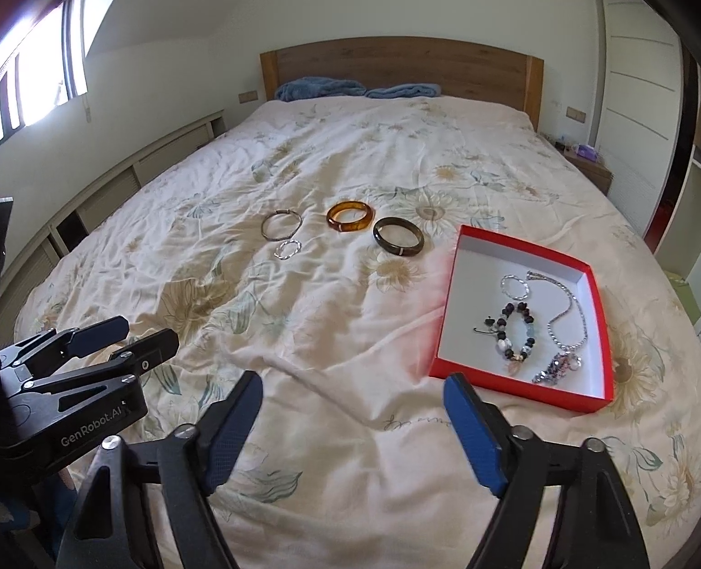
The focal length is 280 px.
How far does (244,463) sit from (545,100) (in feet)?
7.230

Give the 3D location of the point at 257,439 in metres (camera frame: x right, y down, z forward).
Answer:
(-0.077, 0.125, 0.194)

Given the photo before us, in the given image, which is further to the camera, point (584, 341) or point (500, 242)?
point (500, 242)

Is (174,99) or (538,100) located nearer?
(538,100)

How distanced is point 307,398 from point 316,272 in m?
0.177

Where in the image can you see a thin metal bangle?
[281, 225]

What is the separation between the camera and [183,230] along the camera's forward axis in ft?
1.492

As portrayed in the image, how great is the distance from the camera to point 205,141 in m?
1.719

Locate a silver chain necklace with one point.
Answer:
[569,318]

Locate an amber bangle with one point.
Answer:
(350, 216)

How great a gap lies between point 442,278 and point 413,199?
0.656 feet

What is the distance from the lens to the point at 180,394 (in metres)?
0.235

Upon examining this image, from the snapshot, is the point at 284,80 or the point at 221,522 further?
the point at 284,80

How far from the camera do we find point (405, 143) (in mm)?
741

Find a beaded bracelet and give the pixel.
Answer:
[515,330]

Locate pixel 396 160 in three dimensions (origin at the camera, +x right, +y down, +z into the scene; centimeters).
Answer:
(11.1, -30.2, 62.8)

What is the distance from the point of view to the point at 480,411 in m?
0.078

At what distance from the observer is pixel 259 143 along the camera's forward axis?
0.890 metres

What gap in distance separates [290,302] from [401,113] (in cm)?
109.6

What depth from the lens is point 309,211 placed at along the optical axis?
47.2 cm

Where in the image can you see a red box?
[451, 305]

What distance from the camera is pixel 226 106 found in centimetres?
175.8

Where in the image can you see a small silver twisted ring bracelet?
[288, 249]
